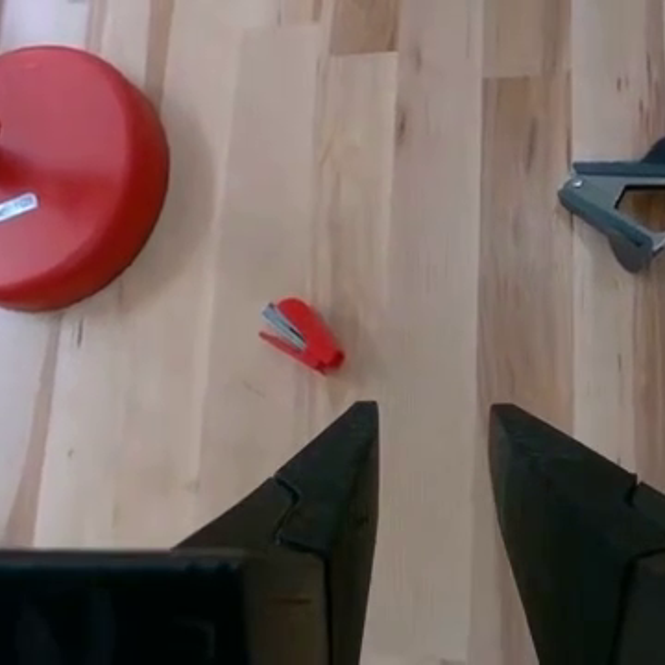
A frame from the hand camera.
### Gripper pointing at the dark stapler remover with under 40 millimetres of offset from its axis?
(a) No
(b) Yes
(a)

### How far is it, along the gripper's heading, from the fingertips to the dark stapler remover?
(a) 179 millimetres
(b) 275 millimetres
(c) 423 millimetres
(a)

